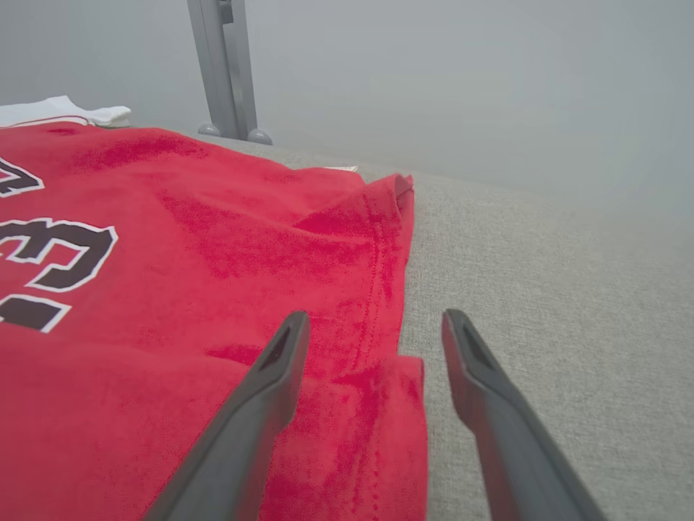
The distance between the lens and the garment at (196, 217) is 19 centimetres.
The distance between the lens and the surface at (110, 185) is 21 centimetres.
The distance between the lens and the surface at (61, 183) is 21 centimetres.
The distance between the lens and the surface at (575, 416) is 14 centimetres.
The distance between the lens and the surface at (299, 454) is 11 centimetres.
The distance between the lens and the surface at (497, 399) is 7 centimetres.
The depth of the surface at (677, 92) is 42 centimetres.
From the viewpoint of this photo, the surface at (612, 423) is 14 centimetres away.
